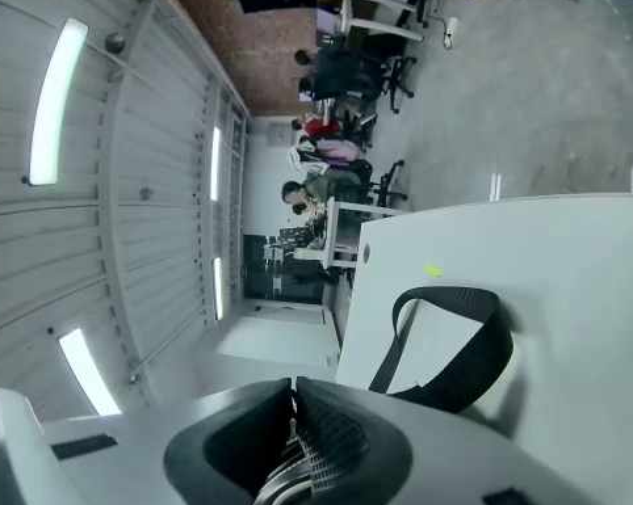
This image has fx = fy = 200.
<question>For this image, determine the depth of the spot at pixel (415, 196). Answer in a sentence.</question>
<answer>Seen from the camera, the spot at pixel (415, 196) lies at a depth of 1.70 meters.</answer>
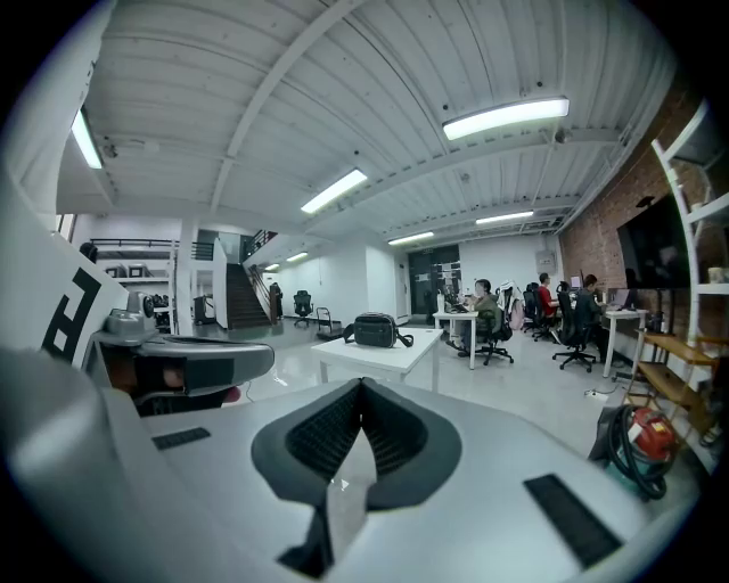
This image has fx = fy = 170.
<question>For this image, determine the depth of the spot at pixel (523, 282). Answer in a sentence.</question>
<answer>Seen from the camera, the spot at pixel (523, 282) lies at a depth of 3.43 meters.</answer>
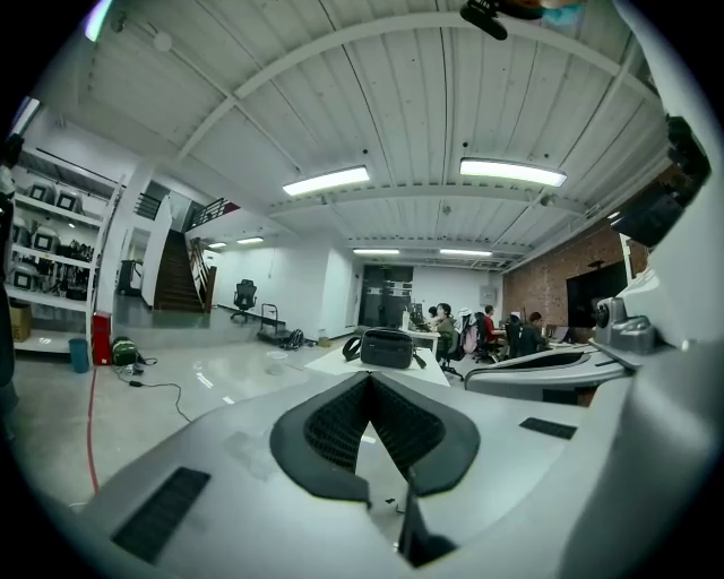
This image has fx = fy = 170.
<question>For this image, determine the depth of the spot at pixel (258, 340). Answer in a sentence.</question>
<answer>Seen from the camera, the spot at pixel (258, 340) lies at a depth of 3.05 meters.</answer>
